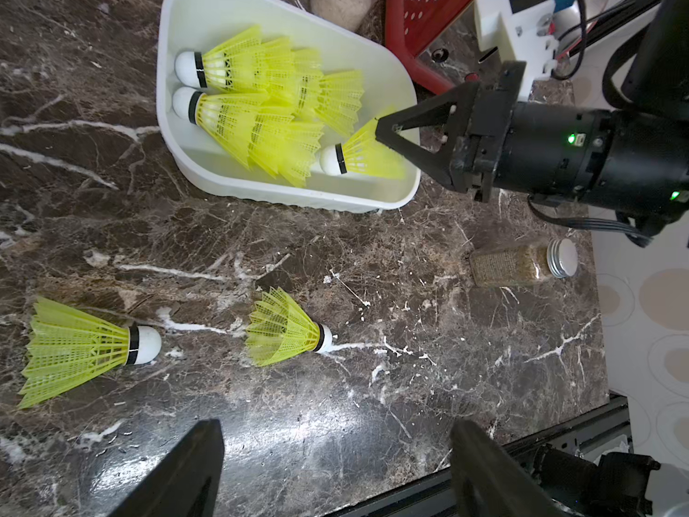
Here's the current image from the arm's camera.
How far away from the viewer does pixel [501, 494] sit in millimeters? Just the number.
69
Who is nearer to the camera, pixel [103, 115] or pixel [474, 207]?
pixel [103, 115]
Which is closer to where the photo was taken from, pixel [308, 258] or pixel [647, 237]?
pixel [647, 237]
